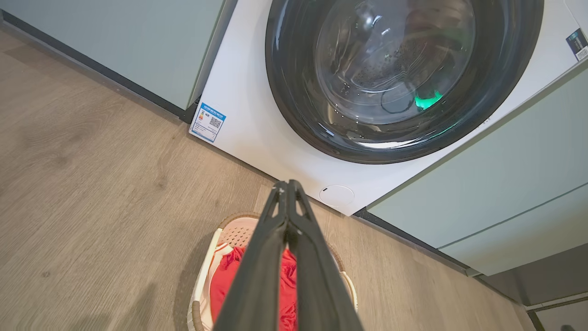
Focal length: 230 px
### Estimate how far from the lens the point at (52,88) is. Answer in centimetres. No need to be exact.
That's 53 centimetres.

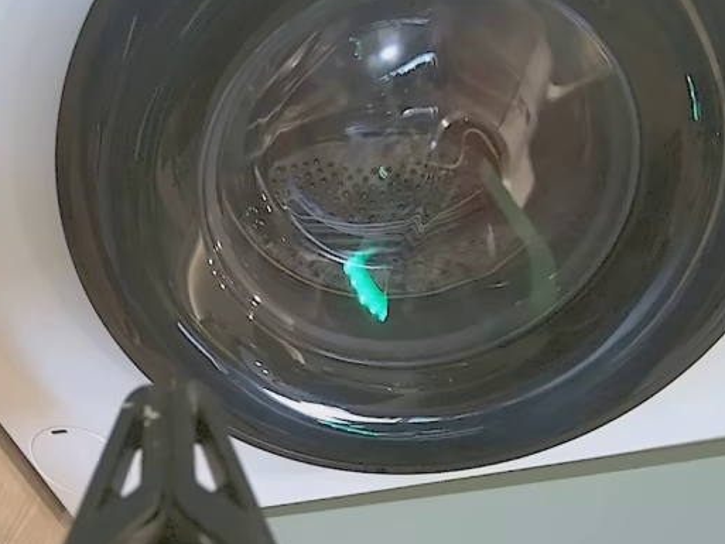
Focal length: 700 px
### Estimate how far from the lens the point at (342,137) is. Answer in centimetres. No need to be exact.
That's 51 centimetres.

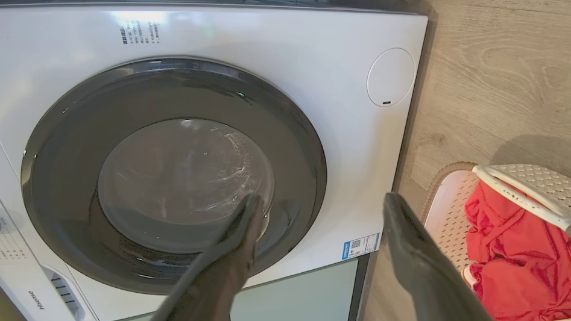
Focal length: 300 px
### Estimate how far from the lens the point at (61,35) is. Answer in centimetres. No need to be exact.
That's 42 centimetres.

